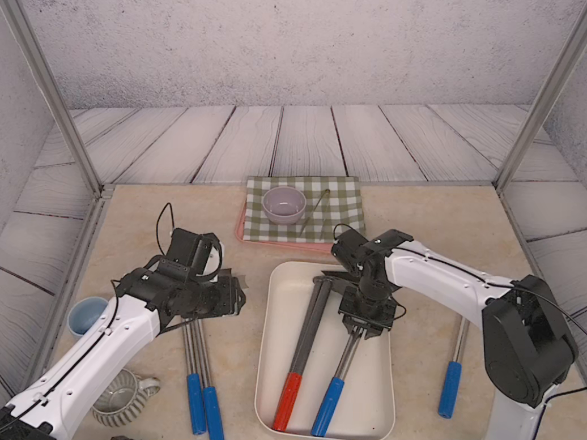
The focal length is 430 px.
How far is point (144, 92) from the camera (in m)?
1.05
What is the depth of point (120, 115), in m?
1.10
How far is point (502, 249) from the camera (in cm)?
109.3
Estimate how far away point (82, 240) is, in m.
1.16
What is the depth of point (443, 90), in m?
1.05
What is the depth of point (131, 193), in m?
1.24
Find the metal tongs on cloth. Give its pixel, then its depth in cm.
(326, 193), 120.0 cm
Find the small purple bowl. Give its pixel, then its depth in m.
(283, 205), 1.140 m
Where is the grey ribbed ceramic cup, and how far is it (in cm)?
(121, 407), 77.0 cm
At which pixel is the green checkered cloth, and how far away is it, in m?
(323, 195), 1.195 m
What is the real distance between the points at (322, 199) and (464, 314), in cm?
66.7
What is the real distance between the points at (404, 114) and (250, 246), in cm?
52.1
